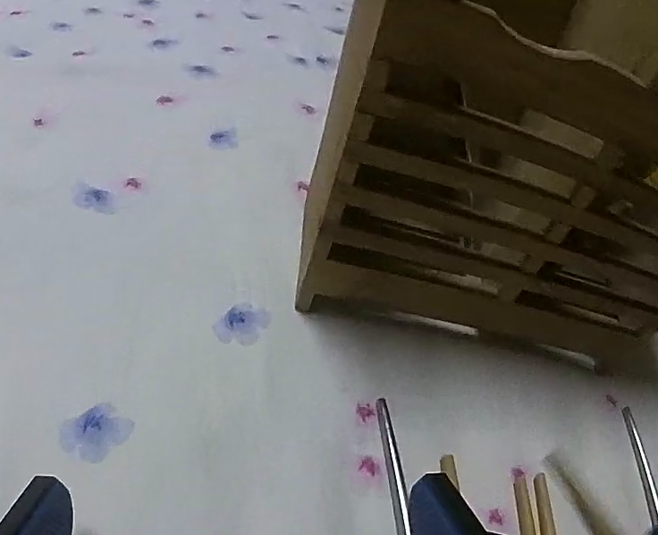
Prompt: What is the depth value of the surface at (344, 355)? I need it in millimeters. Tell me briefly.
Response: Roughly 183 millimeters from the viewpoint.

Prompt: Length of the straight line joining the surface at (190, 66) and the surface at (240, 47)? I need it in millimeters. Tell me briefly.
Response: Roughly 40 millimeters in a straight line.

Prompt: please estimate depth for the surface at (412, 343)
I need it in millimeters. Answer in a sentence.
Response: I'd say 194 millimeters.

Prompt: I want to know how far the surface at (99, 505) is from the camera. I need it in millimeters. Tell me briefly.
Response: Around 128 millimeters.

